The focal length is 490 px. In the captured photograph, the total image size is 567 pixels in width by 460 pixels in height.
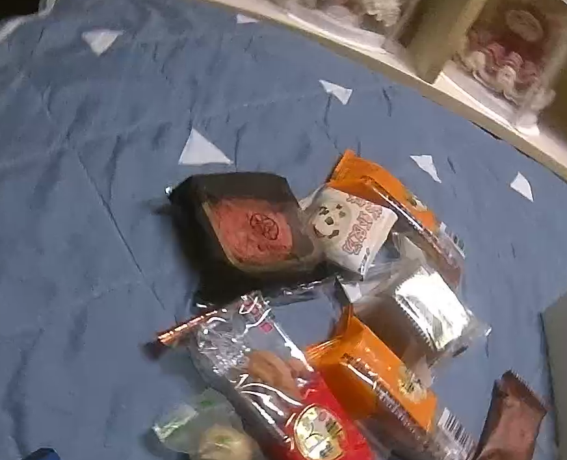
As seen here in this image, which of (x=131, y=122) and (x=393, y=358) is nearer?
(x=393, y=358)

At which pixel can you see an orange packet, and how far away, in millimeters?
[379,379], 252 millimeters

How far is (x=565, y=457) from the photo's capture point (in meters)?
0.307

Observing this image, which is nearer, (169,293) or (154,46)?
(169,293)

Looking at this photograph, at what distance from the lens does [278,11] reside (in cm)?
55.8

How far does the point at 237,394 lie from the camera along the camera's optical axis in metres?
0.221

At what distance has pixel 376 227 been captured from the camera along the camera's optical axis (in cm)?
32.5

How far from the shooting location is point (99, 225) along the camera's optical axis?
0.262 meters

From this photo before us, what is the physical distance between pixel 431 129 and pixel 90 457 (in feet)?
1.502

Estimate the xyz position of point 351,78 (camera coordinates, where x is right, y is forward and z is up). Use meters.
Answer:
(0.073, 0.495, 0.162)

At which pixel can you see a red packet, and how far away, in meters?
[322, 450], 0.213 meters

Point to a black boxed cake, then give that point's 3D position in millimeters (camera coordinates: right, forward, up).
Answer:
[250, 227], at (-18, 276, 2)

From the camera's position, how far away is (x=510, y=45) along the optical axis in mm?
597

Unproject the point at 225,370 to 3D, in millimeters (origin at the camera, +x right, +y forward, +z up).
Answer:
(-27, 226, -67)

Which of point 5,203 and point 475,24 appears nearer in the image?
point 5,203

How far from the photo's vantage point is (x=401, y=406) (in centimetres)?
24.8

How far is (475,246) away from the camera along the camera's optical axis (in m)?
0.414

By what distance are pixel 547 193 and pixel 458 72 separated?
0.662ft

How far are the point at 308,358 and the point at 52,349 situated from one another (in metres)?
0.135

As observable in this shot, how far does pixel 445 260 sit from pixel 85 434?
27.5 cm
